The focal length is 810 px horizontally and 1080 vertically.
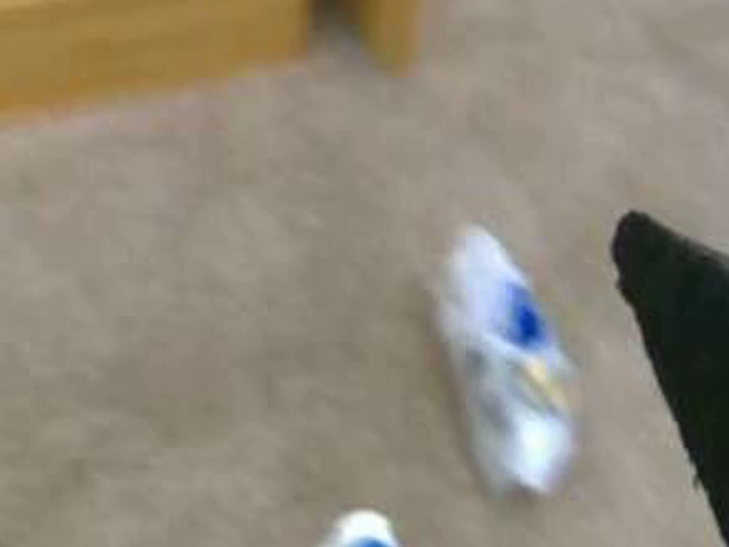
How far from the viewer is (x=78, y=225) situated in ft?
2.209

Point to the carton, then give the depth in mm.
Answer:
[511, 384], 597 mm

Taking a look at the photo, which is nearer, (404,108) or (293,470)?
(293,470)

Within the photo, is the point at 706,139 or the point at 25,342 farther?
the point at 706,139

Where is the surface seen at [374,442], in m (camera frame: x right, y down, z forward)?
(0.005, 0.096, 0.620)

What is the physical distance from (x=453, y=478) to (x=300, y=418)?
118 mm

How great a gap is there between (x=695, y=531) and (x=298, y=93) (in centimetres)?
46.6

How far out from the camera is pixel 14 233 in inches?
25.64

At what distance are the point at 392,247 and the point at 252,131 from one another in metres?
0.168

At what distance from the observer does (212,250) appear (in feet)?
2.268

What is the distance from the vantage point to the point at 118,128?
2.465 ft

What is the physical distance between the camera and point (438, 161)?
2.732 feet

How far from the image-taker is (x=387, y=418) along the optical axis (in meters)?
0.632

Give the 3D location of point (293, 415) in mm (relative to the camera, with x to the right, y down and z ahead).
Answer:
(-56, 82, 614)

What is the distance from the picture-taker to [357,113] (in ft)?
2.756

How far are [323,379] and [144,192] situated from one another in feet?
0.711

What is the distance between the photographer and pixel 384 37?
2.837 feet
